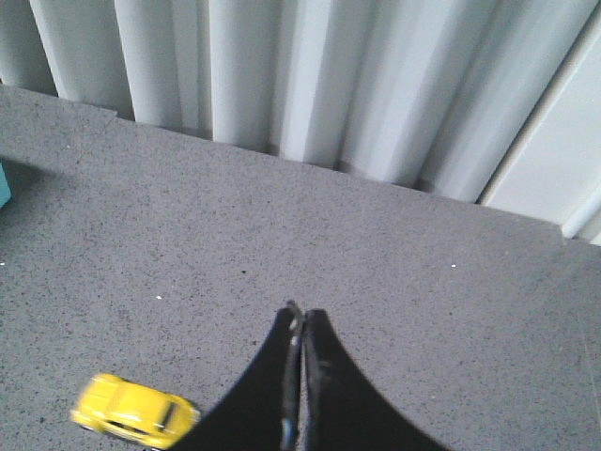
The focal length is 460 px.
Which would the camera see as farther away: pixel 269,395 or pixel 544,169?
Pixel 544,169
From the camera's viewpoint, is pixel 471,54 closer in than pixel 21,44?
Yes
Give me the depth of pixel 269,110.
Roughly 68.1 cm
